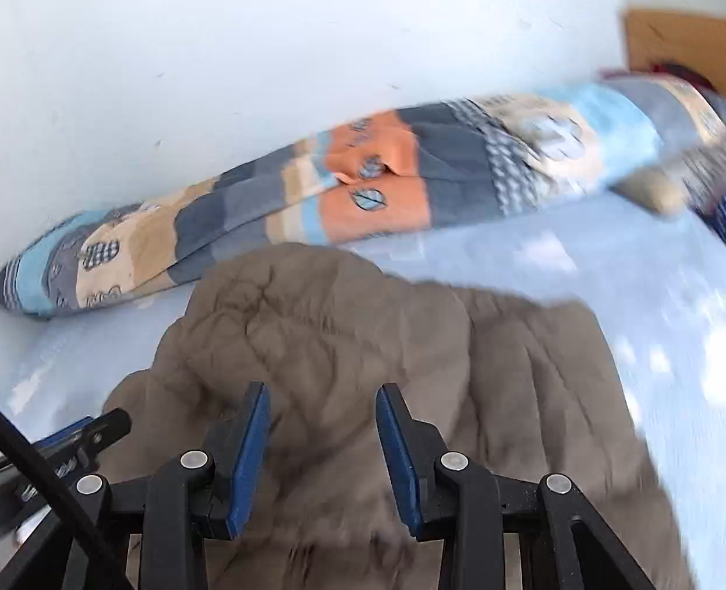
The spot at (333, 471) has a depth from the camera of 7.6 inches.
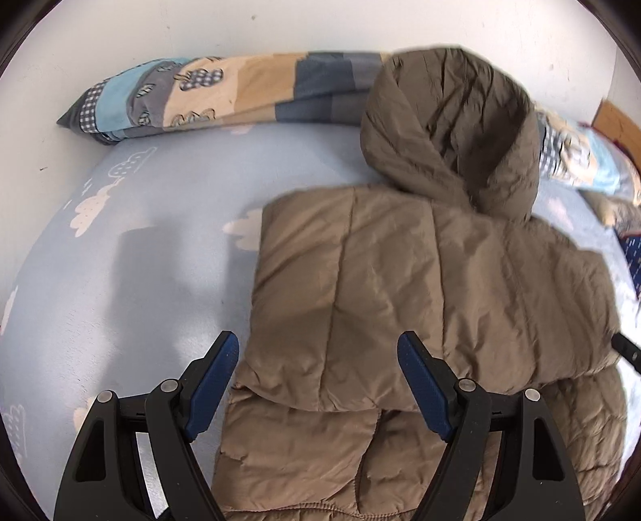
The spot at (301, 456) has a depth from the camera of 4.7 inches.
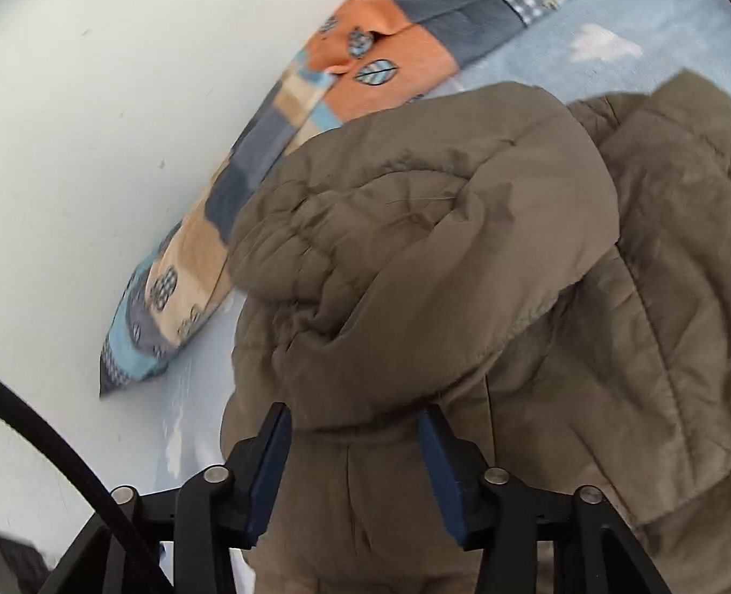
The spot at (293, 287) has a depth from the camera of 6.3 inches.
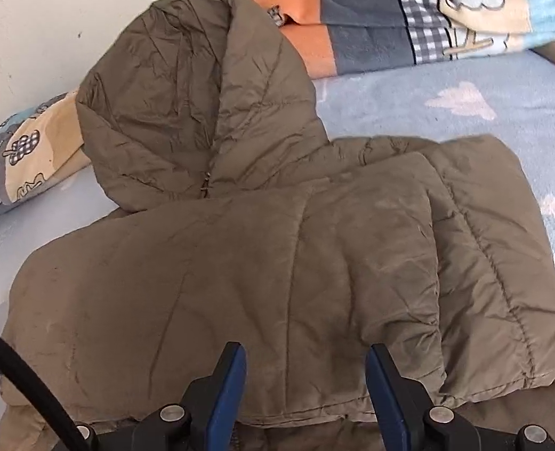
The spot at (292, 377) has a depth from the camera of 5.6 inches.
